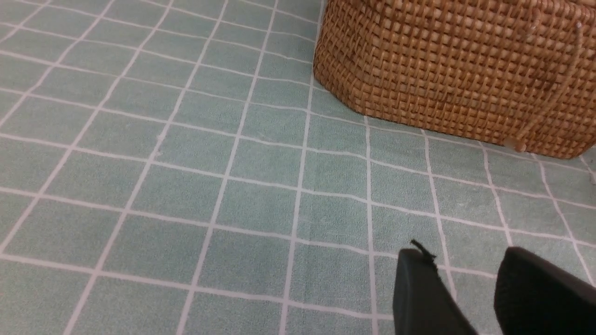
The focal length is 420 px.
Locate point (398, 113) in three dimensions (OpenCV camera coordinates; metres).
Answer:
(0.077, -0.046, 0.330)

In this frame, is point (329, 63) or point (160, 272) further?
point (329, 63)

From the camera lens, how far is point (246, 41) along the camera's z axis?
379mm

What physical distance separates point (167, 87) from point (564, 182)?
1.024ft

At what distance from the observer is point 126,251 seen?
216 mm

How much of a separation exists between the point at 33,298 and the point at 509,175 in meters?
0.312

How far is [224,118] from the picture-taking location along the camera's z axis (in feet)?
0.990

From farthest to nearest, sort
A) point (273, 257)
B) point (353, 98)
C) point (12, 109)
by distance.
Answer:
1. point (353, 98)
2. point (12, 109)
3. point (273, 257)

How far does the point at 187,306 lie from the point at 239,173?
0.304 ft

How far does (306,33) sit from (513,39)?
19.3 cm

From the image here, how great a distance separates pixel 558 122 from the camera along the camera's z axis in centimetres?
32.4

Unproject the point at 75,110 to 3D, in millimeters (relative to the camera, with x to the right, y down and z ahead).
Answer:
(-148, -41, 279)

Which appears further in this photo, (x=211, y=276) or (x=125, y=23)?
(x=125, y=23)

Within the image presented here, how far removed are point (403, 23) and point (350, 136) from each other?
8.6 centimetres

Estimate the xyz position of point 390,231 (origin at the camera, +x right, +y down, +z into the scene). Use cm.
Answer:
(5.5, 3.6, 25.9)

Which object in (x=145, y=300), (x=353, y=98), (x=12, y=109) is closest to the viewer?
(x=145, y=300)

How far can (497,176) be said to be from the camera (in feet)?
1.040

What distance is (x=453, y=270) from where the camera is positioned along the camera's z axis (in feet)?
0.815

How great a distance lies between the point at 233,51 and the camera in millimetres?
364

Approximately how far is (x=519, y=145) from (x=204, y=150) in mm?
248

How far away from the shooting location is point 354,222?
258mm

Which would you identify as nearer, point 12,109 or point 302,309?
point 302,309

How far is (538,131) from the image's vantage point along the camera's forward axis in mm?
331
